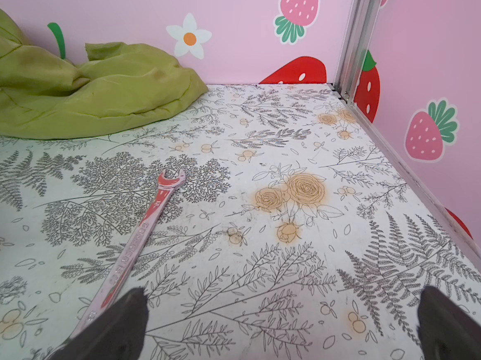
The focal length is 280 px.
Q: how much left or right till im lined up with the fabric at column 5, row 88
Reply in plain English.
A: Approximately 0.268 m to the left.
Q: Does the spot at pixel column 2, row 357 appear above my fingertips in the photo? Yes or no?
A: No.
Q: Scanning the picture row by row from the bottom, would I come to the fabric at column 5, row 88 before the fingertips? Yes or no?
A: No.
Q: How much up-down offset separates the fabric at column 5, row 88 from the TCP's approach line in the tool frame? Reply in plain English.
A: Moving 0.014 m up aligns it.
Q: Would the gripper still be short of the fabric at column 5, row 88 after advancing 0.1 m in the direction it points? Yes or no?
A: Yes
